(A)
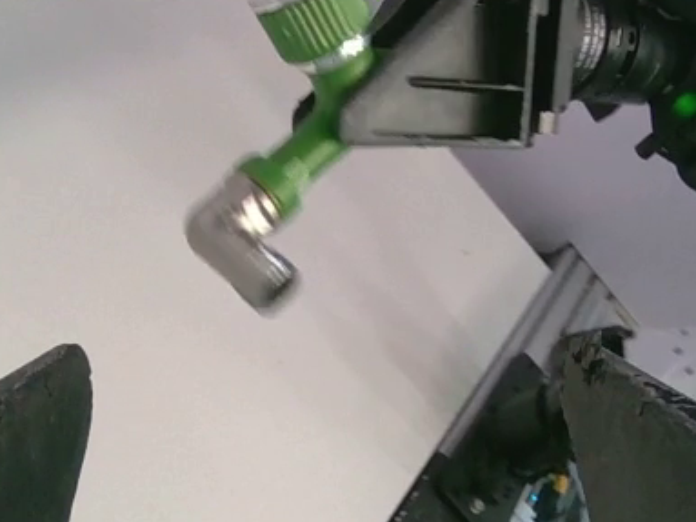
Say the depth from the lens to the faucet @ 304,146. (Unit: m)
0.287 metres.
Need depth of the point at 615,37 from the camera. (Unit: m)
0.349 metres.
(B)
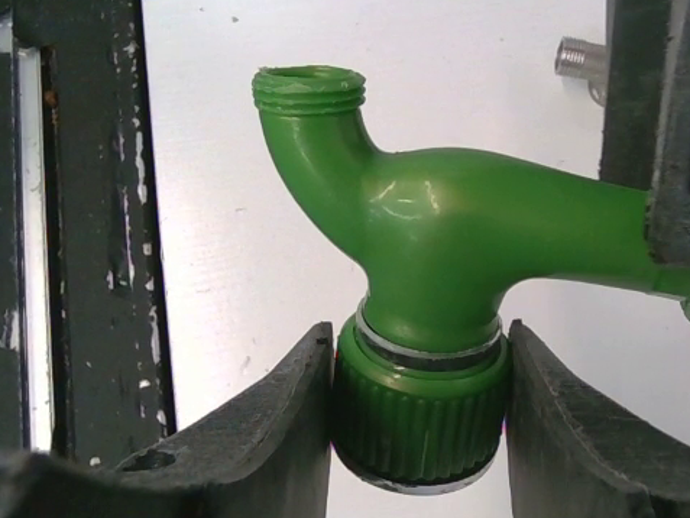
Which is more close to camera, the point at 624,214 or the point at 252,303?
The point at 624,214.
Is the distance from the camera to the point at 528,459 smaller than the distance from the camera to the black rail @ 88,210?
Yep.
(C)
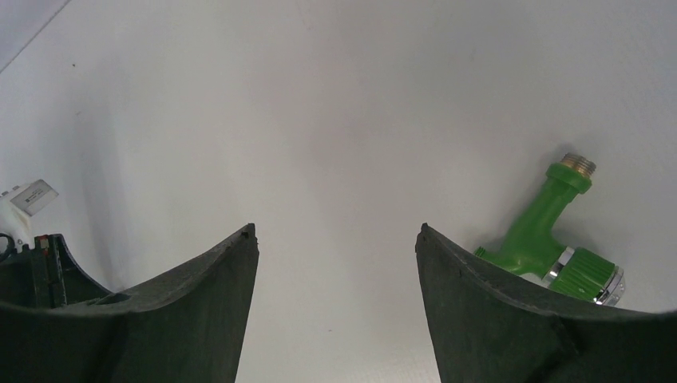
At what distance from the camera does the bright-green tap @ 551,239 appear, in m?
0.228 metres.
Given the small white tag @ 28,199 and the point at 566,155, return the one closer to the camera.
The point at 566,155.
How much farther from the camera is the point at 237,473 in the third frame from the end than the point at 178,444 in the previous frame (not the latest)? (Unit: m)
0.436 metres.
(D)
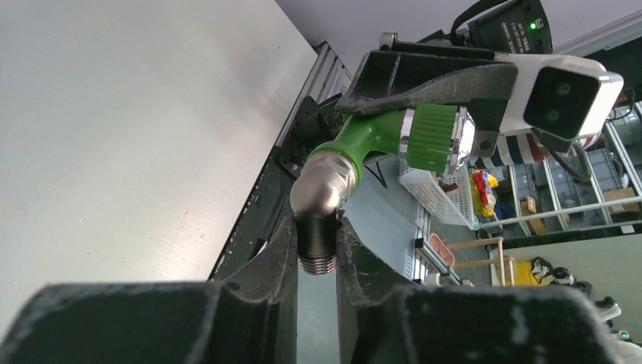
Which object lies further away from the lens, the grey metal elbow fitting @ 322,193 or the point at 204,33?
The point at 204,33.
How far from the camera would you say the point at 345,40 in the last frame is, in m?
0.807 metres.
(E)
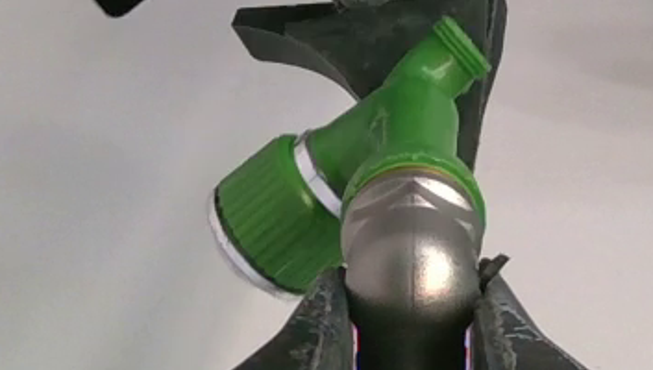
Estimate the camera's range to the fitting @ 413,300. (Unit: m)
0.123 metres.
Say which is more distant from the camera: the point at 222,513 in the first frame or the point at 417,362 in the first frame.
The point at 417,362 in the first frame.
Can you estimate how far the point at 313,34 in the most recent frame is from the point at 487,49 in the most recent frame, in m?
0.062 metres.
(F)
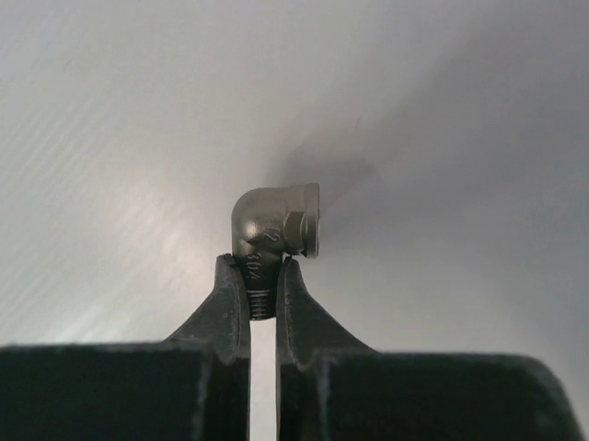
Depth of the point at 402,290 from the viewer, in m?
0.162 metres.
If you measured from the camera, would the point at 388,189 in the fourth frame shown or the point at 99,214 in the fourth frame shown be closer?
The point at 99,214 in the fourth frame shown.
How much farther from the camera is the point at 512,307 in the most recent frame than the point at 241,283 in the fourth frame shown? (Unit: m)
0.085 metres.
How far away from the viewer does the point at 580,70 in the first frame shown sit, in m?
0.344 metres.
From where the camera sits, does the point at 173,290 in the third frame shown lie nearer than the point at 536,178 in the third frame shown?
Yep.
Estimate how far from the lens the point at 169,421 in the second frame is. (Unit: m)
0.297 metres.
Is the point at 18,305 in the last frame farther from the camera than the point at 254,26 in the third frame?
Nope.
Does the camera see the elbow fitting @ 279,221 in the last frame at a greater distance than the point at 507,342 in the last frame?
Nope.
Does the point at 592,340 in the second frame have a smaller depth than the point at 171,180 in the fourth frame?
Yep.
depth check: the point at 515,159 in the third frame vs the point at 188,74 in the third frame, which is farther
The point at 188,74 in the third frame.
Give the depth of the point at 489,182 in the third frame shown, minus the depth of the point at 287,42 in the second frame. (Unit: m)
-0.084 metres.
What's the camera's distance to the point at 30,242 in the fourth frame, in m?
0.305 metres.
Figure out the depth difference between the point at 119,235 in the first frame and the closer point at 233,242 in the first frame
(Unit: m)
0.287 metres.
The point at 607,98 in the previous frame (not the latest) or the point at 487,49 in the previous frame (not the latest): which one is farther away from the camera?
The point at 607,98 in the previous frame (not the latest).
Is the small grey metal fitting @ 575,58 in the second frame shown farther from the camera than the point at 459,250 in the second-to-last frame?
Yep.
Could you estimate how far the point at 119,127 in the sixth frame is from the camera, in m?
0.154 metres.
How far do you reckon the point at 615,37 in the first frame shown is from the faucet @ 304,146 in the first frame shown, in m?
0.159 metres.
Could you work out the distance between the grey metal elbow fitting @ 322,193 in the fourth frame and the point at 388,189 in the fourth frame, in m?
0.749 metres.
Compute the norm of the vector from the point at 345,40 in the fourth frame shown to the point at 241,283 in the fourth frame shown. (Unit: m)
0.827 metres.
